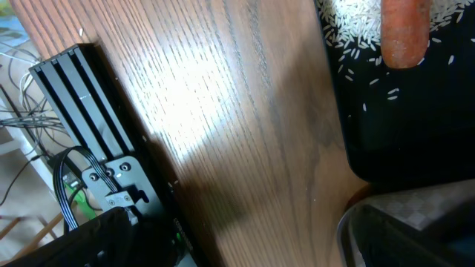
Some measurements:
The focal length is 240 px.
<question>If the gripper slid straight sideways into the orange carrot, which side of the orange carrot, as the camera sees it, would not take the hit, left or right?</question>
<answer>right</answer>
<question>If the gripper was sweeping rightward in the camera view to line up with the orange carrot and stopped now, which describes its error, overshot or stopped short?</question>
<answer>stopped short</answer>
